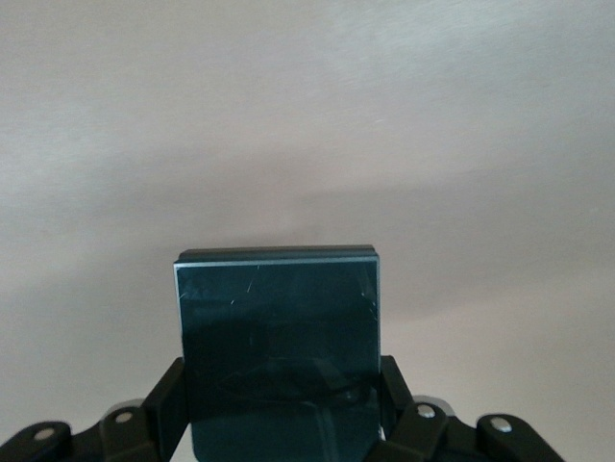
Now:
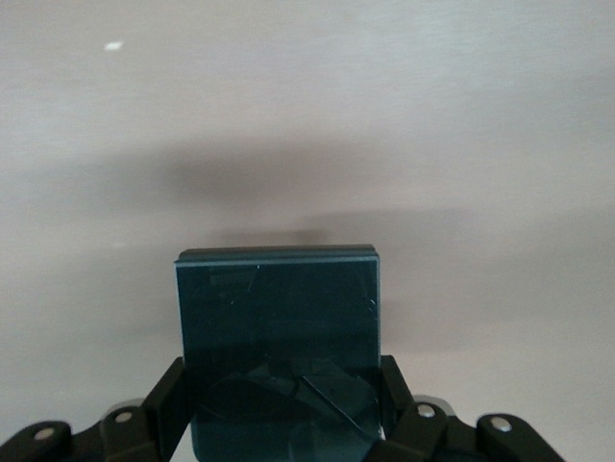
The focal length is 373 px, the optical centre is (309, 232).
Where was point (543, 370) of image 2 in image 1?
out of view
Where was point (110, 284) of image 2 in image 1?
[589, 244]
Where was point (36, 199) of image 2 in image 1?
[544, 177]
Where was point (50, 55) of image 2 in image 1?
[592, 45]
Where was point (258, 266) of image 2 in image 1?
moved
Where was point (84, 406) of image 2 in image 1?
[534, 365]
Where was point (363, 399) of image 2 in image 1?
moved
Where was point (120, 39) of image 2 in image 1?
out of view
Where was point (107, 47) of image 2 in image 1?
out of view
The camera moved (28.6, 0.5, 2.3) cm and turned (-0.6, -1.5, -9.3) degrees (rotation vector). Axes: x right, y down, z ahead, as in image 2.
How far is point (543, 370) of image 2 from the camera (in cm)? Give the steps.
In image 1: out of view, so can't triangulate
Depth by eye ≈ 21.2 cm
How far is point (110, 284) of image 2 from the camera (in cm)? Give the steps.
In image 1: (589, 244)
Lens distortion: small
Corrected for the turn = (589, 244) rotated by (0.6, 1.5, 9.3) degrees = (599, 287)
Parallax in x = 599 − 110 = 489 px
Pixels from centre = 599 − 309 = 290 px
Depth = (focal length × move right − pixels from centre × move ahead) ÷ parallax = (373 × 28.6 − 290 × 2.3) ÷ 489 = (10667.8 − 667) ÷ 489 = 10000.8 ÷ 489 = 20.5 cm
